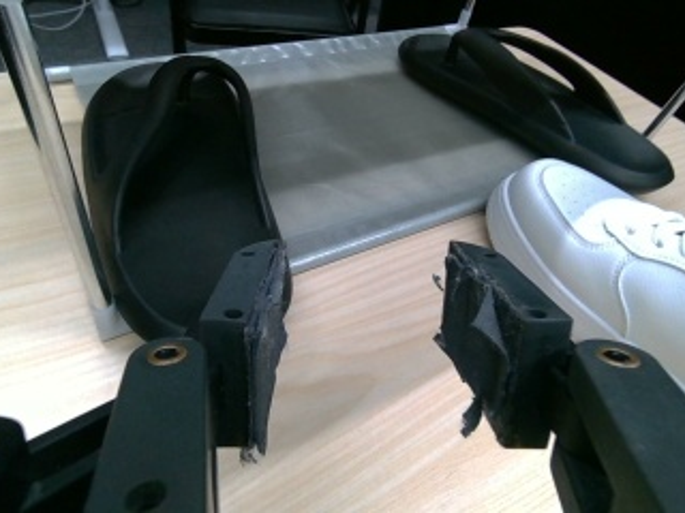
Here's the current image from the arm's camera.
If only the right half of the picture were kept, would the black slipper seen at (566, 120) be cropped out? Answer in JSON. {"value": "no"}
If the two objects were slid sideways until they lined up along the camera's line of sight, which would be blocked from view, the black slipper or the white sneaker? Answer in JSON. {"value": "the black slipper"}
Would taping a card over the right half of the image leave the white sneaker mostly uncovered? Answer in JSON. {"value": "no"}
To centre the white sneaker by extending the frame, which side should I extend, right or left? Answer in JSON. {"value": "right"}
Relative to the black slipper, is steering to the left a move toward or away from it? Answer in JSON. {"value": "away from"}
